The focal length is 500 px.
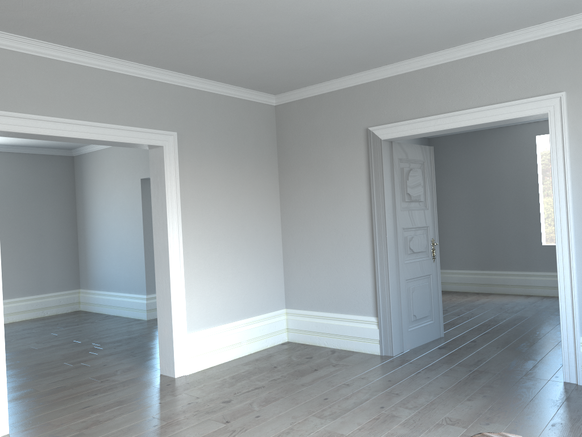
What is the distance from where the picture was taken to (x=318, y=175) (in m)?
5.34

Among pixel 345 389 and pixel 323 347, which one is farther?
pixel 323 347

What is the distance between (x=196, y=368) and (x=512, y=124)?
6.12m

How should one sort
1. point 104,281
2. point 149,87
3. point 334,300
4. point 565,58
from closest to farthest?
point 565,58 < point 149,87 < point 334,300 < point 104,281

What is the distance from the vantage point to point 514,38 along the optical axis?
4014 millimetres

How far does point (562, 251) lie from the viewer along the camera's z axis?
3.85 metres

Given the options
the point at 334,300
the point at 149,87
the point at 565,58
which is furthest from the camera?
the point at 334,300

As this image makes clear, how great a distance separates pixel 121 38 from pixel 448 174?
6307 mm

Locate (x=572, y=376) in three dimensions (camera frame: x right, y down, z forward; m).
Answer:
(2.13, 1.22, 3.82)

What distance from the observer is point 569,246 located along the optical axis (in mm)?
3803

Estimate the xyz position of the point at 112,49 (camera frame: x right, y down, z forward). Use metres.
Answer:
(-1.38, -1.28, 3.91)

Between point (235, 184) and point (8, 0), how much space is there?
2620 mm

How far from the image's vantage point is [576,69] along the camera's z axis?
3771 mm

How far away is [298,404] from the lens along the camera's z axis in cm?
369

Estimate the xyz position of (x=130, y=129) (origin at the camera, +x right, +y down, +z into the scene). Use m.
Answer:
(-1.35, -0.72, 4.23)

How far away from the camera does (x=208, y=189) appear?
4901 mm

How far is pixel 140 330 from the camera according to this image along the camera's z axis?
21.7ft

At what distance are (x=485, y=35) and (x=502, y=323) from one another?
3442mm

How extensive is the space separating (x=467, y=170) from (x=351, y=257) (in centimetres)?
418

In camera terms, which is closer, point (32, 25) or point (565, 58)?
point (32, 25)

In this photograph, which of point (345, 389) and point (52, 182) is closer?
point (345, 389)

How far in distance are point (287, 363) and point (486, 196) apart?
197 inches

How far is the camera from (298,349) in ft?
17.2
